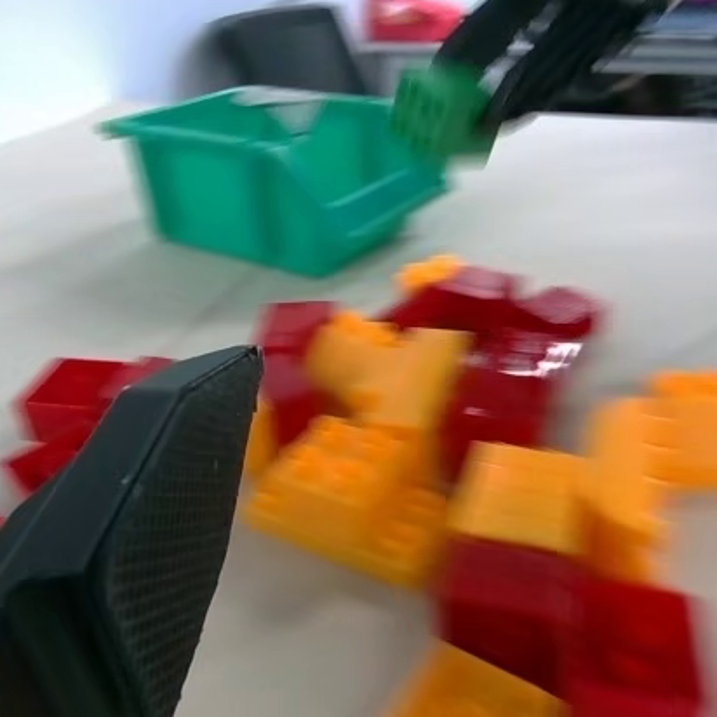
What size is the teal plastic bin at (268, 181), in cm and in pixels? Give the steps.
Real size: about 18.0 cm
Endpoints: (140, 173), (439, 193)
Size in pixels = sqrt((439 - 140)^2 + (193 - 173)^2) = 300 px
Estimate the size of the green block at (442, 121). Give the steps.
Real size: about 4.1 cm
Endpoints: (442, 67), (442, 160)
Size in pixels = 160 - 67 = 93 px
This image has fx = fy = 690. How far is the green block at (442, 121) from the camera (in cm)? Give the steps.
Distance from the camera = focal length * real size / size in pixels = 690 * 4.1 / 93 = 30.4 cm
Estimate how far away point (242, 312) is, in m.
0.361
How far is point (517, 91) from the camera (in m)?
0.285
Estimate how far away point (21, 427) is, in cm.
26.6
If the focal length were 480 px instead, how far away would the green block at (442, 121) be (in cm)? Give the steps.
Distance from the camera = focal length * real size / size in pixels = 480 * 4.1 / 93 = 21.2 cm
